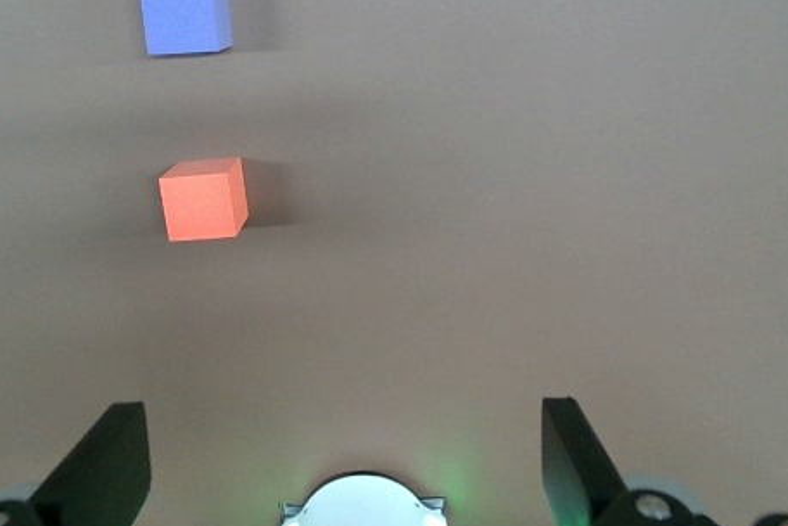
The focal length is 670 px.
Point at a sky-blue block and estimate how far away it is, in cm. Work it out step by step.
Pixel: (187, 18)
Opposite edges: (143, 18), (229, 13)
Size in the image = √((229 − 143)² + (18 − 13)²) = 86 px
True size ≈ 7.1 cm
Depth = focal length × true size / size in the image = 670 × 7.1 / 86 = 55.3 cm
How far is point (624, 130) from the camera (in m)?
0.64
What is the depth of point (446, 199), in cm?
65.8
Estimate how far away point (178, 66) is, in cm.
62.0
